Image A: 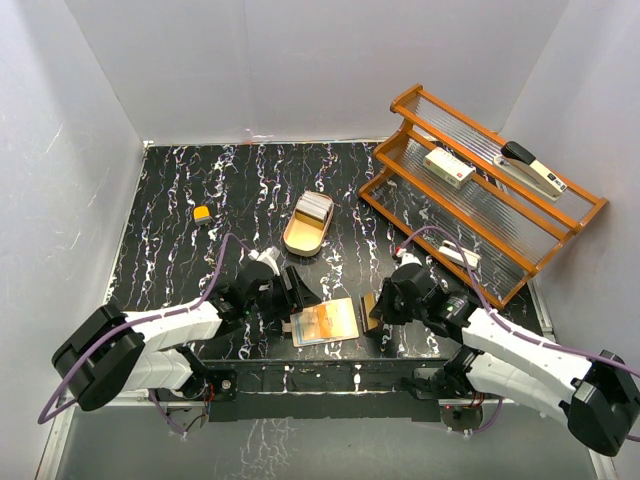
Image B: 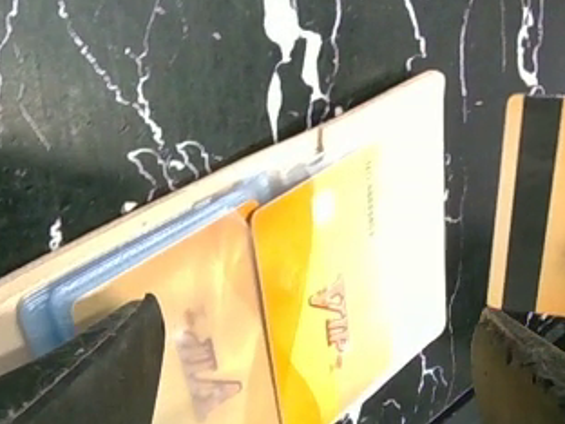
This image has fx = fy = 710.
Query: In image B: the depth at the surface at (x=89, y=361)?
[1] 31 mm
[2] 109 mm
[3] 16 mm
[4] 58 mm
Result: [2] 109 mm
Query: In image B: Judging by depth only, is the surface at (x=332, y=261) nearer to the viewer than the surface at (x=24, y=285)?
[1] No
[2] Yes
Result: [1] No
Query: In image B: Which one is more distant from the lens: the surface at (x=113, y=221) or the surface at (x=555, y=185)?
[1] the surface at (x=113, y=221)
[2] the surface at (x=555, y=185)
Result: [2] the surface at (x=555, y=185)
